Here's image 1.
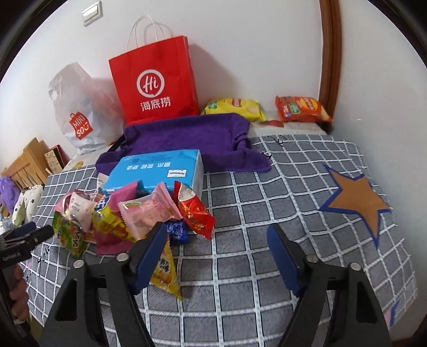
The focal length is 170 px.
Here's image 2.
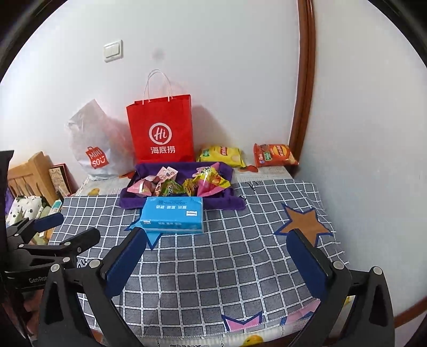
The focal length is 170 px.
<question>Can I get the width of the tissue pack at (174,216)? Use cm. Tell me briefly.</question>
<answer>The real width of the tissue pack at (174,216) is roughly 9.4cm.</answer>
